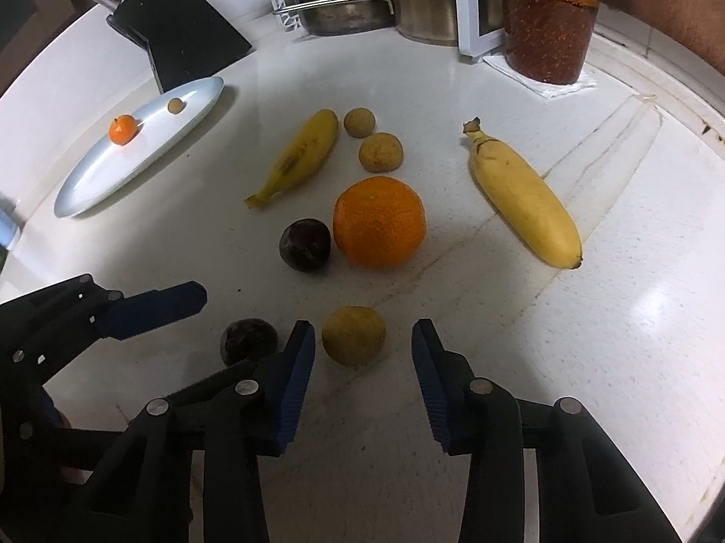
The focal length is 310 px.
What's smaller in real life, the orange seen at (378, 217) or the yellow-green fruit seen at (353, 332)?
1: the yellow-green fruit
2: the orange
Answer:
1
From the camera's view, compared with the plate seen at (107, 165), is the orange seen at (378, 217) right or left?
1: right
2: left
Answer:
1
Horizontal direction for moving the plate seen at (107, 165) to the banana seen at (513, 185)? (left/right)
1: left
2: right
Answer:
2
